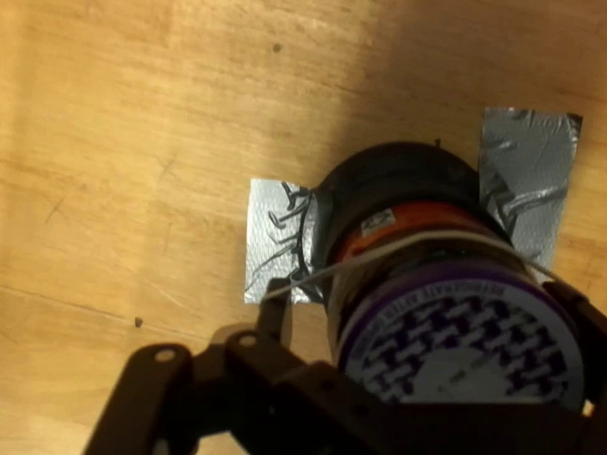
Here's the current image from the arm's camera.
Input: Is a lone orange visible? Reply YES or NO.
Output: NO.
